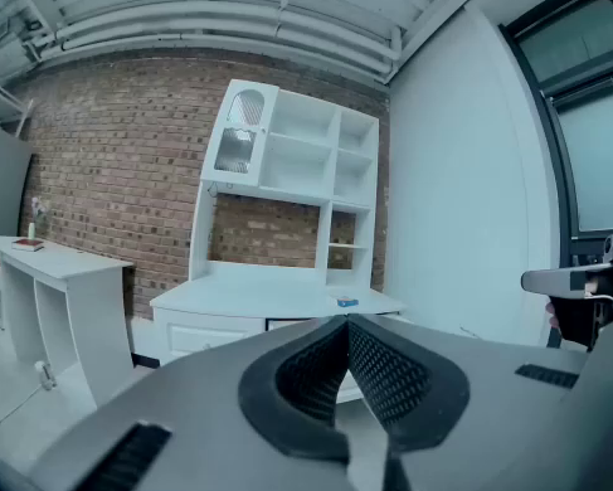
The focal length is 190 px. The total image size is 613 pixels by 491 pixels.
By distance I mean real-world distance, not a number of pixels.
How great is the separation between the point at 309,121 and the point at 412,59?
1.17m

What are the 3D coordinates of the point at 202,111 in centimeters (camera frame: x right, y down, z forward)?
(-77.7, -91.5, 110.5)

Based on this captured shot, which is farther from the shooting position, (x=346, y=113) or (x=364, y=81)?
(x=364, y=81)

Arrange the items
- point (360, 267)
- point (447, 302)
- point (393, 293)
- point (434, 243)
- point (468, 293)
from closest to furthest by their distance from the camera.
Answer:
point (468, 293) < point (447, 302) < point (434, 243) < point (360, 267) < point (393, 293)

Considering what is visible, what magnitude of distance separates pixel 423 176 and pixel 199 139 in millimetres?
1537

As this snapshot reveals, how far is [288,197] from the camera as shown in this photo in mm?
1072

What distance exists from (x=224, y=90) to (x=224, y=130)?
624mm

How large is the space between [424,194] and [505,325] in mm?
873

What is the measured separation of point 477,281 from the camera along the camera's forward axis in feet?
2.21

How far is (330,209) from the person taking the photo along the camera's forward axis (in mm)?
1034

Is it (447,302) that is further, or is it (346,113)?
(346,113)

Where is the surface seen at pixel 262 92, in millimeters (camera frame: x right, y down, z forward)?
(-284, -857, 892)

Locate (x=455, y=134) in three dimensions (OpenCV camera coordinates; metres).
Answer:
(0.838, -0.639, 0.772)

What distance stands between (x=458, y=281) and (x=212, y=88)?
2.04 metres

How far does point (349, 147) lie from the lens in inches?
50.04

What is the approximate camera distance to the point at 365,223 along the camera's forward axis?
1.14 m

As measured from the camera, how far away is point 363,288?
104.9 centimetres

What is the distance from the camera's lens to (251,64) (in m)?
1.14

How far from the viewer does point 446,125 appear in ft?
2.71

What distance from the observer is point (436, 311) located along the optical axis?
0.91 metres

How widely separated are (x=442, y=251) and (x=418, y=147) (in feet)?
2.49

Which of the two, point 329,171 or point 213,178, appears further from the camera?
point 329,171

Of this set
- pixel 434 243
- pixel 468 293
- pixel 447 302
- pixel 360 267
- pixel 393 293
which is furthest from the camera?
pixel 393 293
